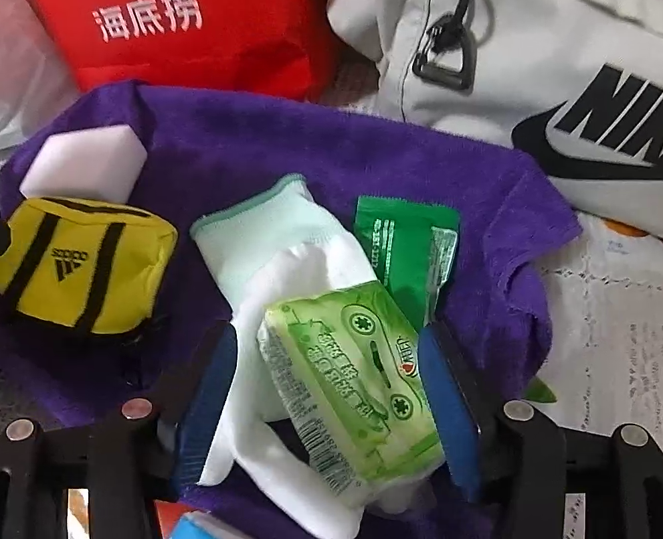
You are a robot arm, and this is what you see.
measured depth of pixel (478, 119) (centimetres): 20.0
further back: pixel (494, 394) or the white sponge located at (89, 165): white sponge located at (89, 165)
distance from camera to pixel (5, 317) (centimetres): 16.5
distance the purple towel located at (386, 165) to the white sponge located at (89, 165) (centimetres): 17.6
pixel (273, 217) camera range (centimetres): 21.5
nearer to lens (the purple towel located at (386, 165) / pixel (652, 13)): pixel (652, 13)
